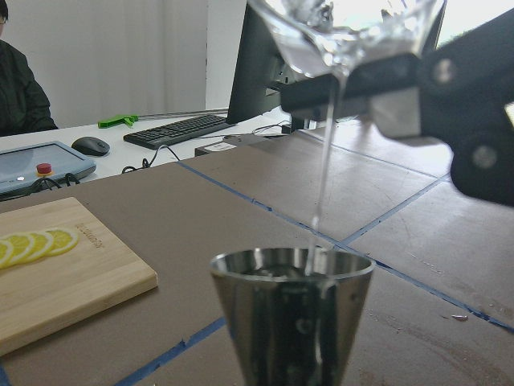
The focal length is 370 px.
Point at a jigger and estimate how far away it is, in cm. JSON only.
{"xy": [293, 321], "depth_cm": 9.1}
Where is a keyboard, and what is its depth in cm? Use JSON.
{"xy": [182, 130], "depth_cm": 126.3}
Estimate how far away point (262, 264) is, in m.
0.13
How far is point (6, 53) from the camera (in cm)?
162.1
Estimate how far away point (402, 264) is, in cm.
49.0
